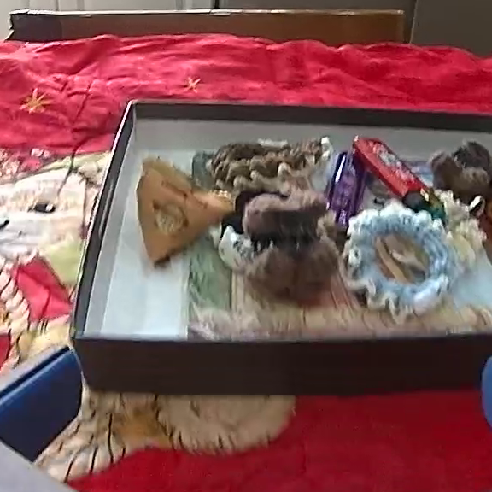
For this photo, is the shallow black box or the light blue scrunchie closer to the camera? the shallow black box
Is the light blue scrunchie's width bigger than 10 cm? no
